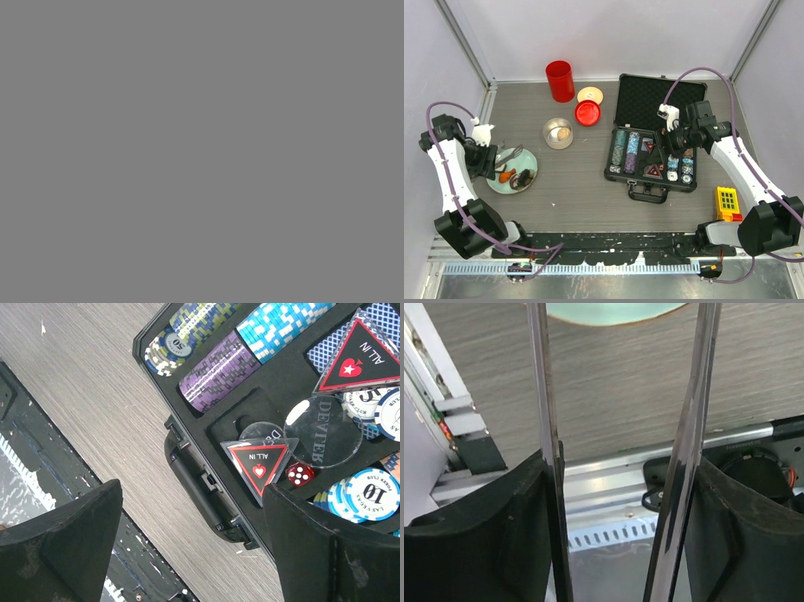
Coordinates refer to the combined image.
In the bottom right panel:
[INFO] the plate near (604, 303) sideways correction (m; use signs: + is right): -0.01
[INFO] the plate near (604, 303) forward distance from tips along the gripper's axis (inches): 5
